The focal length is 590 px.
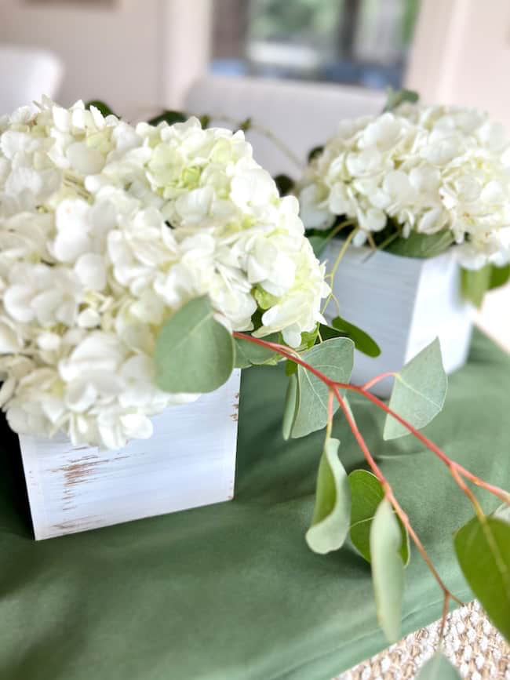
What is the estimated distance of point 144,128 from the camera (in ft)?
1.45

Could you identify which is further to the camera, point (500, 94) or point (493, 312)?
point (500, 94)

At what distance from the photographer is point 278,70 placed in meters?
3.33

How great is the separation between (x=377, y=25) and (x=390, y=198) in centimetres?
276

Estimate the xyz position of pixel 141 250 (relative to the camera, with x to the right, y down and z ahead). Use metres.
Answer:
(-0.07, -0.05, 0.35)

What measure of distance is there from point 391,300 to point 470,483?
0.23m

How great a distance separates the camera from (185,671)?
377 millimetres

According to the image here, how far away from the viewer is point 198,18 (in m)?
3.03

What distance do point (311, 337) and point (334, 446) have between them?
107 mm

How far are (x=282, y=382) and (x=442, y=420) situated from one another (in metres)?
0.20

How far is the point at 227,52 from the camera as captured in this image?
3.32m

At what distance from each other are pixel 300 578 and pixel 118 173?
0.33 m

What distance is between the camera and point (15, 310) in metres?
0.36

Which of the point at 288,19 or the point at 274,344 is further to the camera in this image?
the point at 288,19

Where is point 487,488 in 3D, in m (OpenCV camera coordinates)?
(0.16, 0.10, 0.41)

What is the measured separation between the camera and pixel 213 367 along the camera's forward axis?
0.38 meters

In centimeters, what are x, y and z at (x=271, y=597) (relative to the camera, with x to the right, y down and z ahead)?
(1, 19, 43)

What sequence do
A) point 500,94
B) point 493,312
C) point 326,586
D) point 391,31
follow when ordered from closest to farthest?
point 326,586, point 493,312, point 500,94, point 391,31

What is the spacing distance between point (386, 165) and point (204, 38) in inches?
115

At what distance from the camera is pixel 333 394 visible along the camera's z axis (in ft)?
1.42

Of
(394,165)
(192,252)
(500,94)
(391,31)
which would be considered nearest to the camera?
(192,252)

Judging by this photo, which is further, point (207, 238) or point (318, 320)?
point (318, 320)

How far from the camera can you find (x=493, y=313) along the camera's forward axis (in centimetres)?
180
